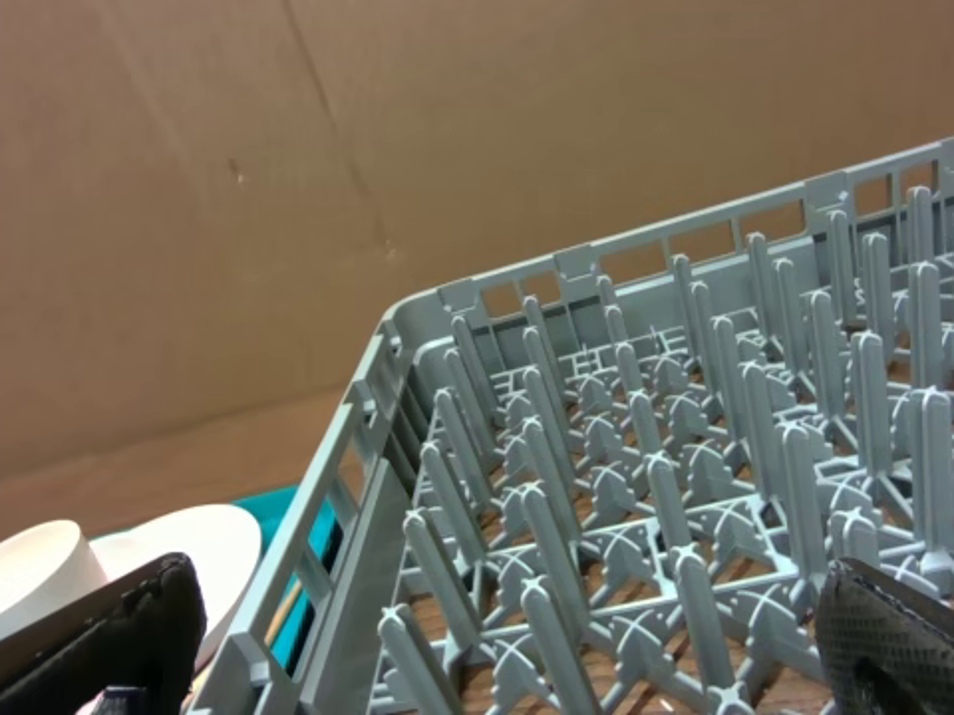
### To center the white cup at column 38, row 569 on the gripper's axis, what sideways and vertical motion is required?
Left 239 mm / down 162 mm.

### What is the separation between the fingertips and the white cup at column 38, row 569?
About 338 mm.

